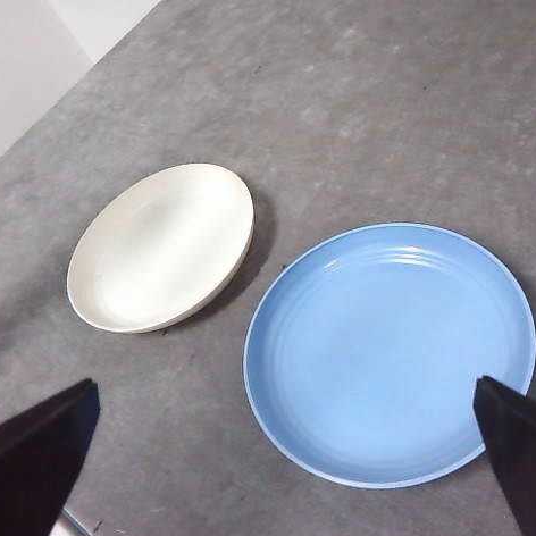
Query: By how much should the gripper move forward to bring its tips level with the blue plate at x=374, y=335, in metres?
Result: 0.230 m
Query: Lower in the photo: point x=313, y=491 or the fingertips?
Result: point x=313, y=491
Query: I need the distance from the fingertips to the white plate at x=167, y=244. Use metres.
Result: 0.417 m
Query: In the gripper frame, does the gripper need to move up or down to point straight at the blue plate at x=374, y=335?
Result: down
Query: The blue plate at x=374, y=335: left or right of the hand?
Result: right
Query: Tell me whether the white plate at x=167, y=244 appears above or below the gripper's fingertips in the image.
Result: above
